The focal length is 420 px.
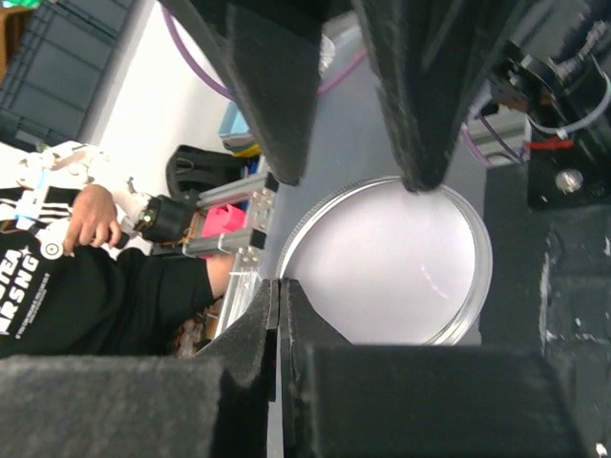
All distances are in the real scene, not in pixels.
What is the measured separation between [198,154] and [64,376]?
7.145 feet

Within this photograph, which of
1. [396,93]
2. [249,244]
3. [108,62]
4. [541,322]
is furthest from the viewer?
[108,62]

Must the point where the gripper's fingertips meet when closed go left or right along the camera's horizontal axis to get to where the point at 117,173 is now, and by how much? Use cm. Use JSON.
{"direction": "left", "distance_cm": 41.7}

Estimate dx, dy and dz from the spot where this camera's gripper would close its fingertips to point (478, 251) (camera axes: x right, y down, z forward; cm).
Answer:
(7.5, -1.2, 1.3)

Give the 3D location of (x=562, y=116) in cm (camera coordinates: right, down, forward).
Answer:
(22.2, -9.7, 36.6)

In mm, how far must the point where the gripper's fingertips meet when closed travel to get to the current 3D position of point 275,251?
529

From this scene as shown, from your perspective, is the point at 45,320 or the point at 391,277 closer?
the point at 391,277

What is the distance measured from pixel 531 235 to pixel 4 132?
6.914 feet

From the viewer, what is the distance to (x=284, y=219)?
0.69 metres

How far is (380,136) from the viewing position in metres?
0.58

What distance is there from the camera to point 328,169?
2.123 feet

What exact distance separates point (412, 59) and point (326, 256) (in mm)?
68

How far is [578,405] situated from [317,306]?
28.1 centimetres

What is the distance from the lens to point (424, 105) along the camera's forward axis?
0.381 feet

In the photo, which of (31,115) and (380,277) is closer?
(380,277)

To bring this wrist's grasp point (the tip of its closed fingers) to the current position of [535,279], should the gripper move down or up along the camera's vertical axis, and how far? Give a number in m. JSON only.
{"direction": "down", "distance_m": 0.023}

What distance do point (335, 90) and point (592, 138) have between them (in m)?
0.43

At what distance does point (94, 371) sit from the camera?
0.03m

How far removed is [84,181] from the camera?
0.88 meters

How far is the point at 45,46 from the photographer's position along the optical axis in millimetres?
1789

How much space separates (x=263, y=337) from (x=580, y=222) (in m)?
0.36

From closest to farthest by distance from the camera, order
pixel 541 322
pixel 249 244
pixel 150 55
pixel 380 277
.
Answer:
1. pixel 380 277
2. pixel 541 322
3. pixel 249 244
4. pixel 150 55

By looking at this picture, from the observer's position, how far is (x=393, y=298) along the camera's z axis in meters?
0.16

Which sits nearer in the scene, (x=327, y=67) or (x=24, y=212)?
(x=327, y=67)

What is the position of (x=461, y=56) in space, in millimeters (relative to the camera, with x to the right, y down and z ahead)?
(44, -49, 120)

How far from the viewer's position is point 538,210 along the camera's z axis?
1.266 feet

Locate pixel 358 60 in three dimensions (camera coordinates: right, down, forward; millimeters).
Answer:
(87, -278, 689)
